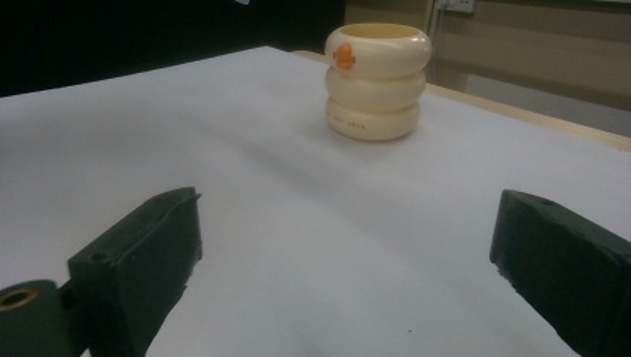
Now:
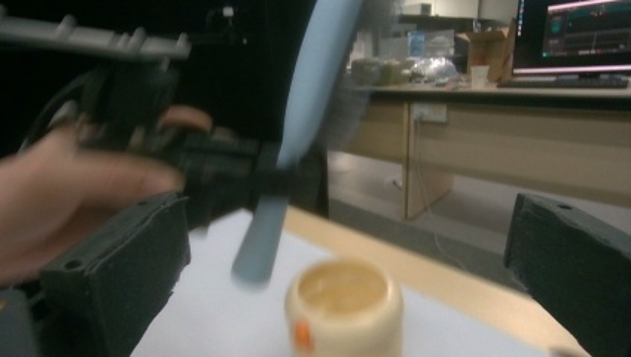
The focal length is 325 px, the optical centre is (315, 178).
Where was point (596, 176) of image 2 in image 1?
[614, 76]
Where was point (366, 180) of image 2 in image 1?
hidden
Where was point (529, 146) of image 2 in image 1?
[553, 42]
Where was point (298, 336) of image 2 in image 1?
[340, 59]
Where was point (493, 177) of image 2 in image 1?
[508, 77]
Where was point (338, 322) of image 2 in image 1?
[377, 40]
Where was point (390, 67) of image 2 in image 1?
out of view
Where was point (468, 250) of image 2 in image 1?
hidden
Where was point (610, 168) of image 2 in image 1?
out of view
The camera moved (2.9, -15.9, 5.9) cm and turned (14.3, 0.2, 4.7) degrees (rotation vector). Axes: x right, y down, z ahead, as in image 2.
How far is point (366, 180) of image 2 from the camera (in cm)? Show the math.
Same point in image 1: hidden, so can't triangulate
Estimated depth ≈ 249.7 cm
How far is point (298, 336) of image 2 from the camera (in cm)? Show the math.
Same point in image 1: (340, 59)
Lens distortion: small
Corrected for the turn = (340, 59) rotated by (-14.3, -0.2, -4.7) degrees = (331, 143)
Disparity in y = 143 − 336 = -193 px
Pixels from centre = 143 − 178 = -35 px
Depth = (focal length × move down − pixels from centre × move ahead) ÷ disparity = (325 × (-15.9) − (-35) × 5.9) ÷ (-193) = (-5167.5 − (-206.5)) ÷ (-193) = -4961 ÷ (-193) = 25.7 cm
